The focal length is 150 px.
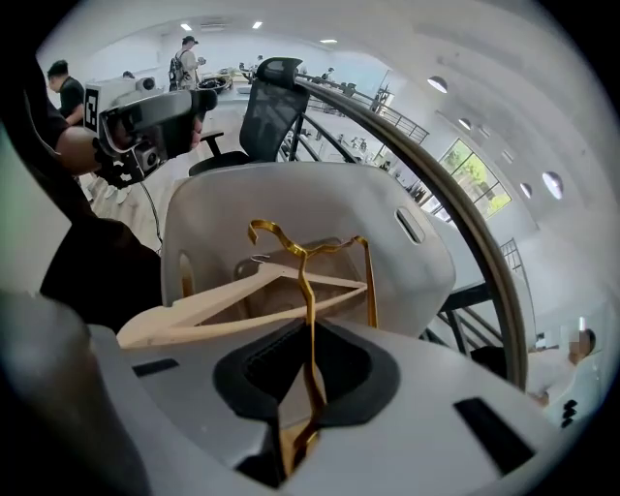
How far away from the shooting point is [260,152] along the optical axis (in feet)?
2.868

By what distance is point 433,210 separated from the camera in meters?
6.106

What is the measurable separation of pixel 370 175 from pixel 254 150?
0.997 m

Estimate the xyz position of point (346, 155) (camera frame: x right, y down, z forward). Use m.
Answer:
(0.177, -0.438, 0.639)

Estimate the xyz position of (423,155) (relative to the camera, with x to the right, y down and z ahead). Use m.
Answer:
(0.339, -0.267, 0.328)

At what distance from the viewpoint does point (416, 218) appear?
0.770 feet

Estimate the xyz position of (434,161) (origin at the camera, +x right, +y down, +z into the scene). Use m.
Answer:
(0.362, -0.244, 0.312)

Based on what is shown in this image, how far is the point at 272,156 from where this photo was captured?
82.0cm

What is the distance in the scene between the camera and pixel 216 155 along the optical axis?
900 mm

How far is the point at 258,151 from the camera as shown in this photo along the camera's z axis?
883 mm

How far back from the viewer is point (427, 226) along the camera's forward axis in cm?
22.7

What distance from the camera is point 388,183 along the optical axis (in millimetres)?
245

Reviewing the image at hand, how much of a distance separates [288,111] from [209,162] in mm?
677

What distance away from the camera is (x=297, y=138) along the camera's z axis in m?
1.010
